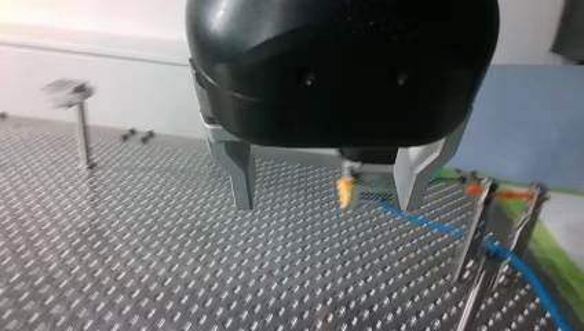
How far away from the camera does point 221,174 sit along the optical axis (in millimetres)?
573

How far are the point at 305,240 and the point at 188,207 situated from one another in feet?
0.467

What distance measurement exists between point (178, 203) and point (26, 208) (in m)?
0.153

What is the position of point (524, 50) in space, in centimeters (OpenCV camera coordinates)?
(57.3, -32.3, 105.9)

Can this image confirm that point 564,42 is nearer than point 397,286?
No

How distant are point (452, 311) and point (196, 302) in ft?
0.735

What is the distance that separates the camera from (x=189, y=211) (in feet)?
1.553

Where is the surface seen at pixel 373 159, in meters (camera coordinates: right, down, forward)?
(0.065, -0.016, 0.351)

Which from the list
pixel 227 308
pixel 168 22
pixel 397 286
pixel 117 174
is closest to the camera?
pixel 227 308

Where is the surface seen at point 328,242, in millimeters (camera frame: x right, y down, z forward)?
(34, 68, 448)

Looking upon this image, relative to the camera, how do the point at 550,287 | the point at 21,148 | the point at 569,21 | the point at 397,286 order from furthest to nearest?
1. the point at 569,21
2. the point at 21,148
3. the point at 550,287
4. the point at 397,286

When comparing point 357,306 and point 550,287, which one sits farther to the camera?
point 550,287

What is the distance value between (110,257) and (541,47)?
1.109 m

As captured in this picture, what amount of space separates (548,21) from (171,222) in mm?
1040

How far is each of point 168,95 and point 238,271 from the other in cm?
66.7

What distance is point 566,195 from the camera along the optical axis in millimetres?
666

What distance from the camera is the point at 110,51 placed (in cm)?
94.0

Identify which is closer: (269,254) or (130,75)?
(269,254)

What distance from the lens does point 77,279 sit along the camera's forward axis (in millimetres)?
352

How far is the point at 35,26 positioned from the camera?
0.981 meters

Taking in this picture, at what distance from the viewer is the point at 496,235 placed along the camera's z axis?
19.97 inches

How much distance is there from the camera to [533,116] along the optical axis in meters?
0.864

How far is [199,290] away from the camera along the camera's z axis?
1.169ft
